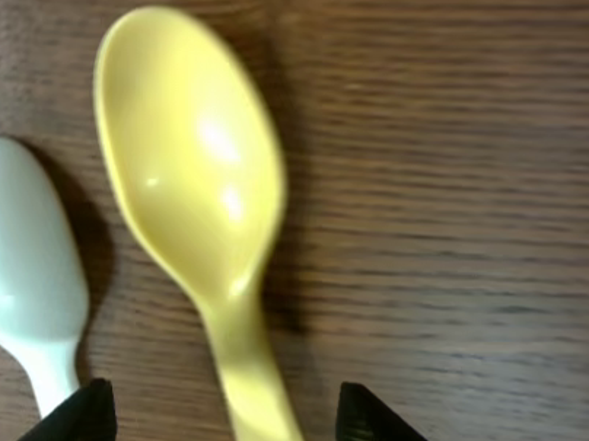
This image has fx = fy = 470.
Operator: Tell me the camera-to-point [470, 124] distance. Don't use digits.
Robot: four inches
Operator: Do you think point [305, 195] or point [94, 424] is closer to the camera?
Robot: point [94, 424]
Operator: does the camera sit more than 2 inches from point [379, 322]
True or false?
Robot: true
